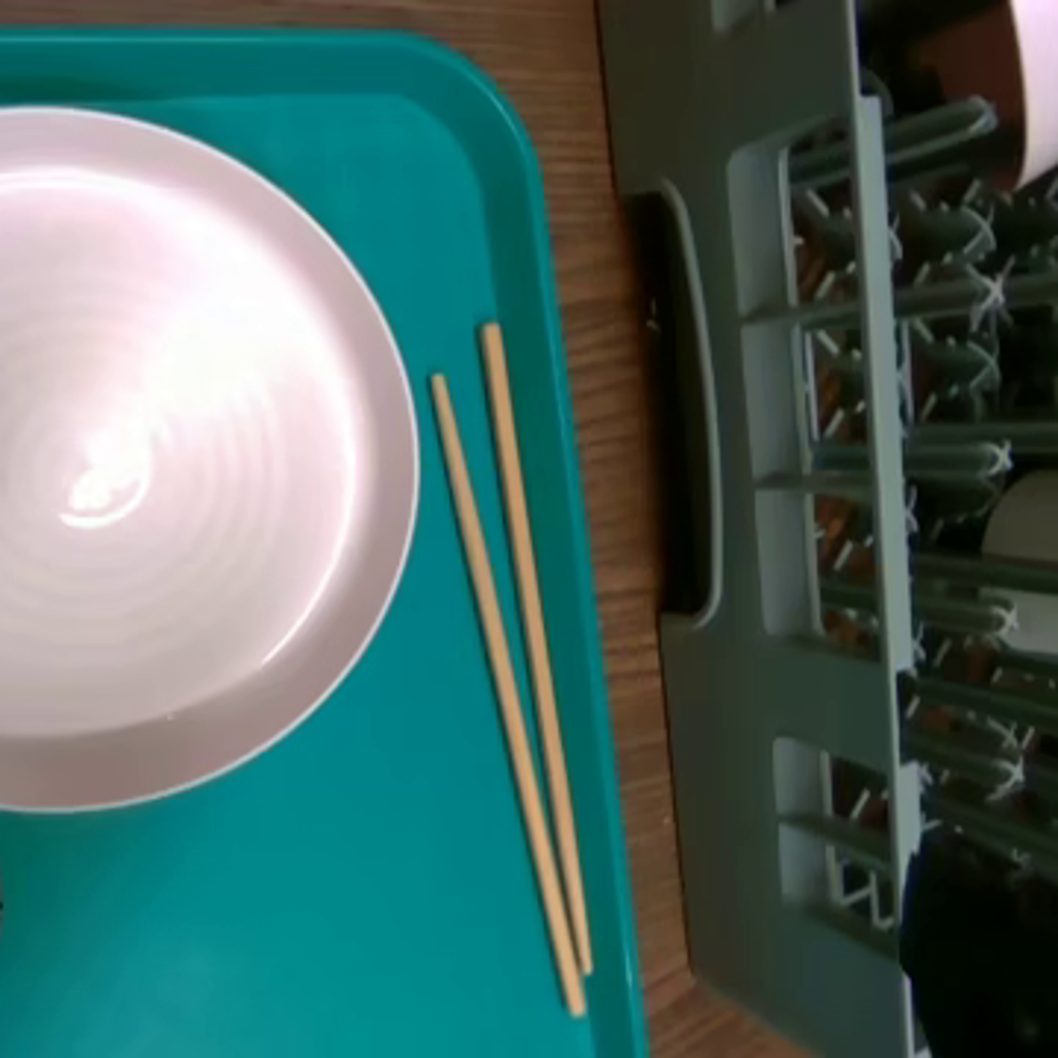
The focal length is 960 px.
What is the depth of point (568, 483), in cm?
32.0
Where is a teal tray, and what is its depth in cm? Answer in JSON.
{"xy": [289, 912], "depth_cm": 30.6}
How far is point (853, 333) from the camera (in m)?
0.287
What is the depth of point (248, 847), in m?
0.298
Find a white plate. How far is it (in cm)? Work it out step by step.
Location: (42, 421)
Opposite edges: (42, 110), (42, 806)
Span in pixels = 806 - 110 = 696 px
Real span: about 18.0 cm
Distance from the camera = focal length * real span / span in pixels = 960 * 18.0 / 696 = 24.8 cm
